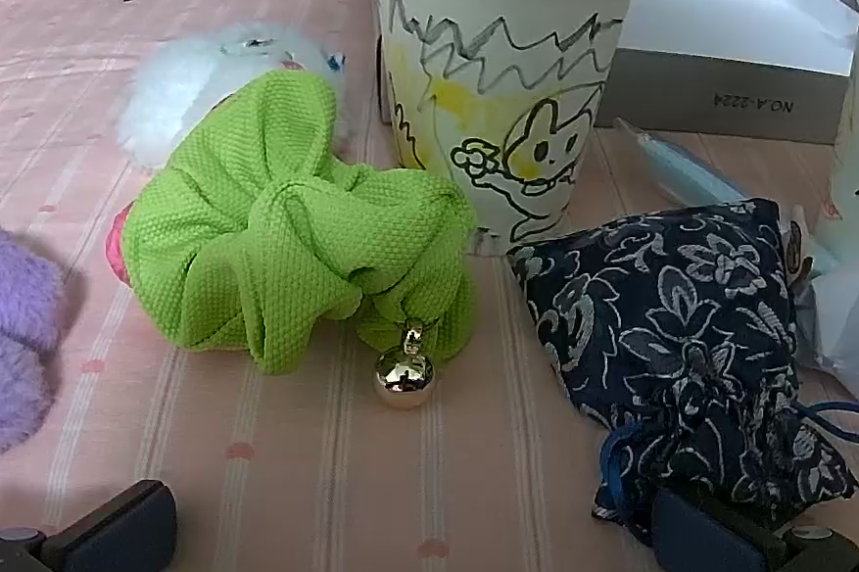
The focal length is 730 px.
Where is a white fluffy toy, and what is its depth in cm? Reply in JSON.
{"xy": [209, 79], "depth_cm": 22.5}
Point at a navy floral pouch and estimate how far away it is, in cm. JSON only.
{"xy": [679, 334], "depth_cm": 15.7}
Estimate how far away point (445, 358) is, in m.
0.184
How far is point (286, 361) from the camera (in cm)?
15.3
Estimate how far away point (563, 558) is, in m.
0.146
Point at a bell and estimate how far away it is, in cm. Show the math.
Location: (404, 374)
Edge pixels: (387, 350), (430, 393)
Size in the image = √((430 - 387)² + (393 - 350)²) = 61 px
True size ≈ 1.4 cm
Depth = focal length · true size / size in the image = 730 · 1.4 / 61 = 16.8 cm
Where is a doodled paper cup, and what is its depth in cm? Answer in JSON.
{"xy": [502, 65], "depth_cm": 17.1}
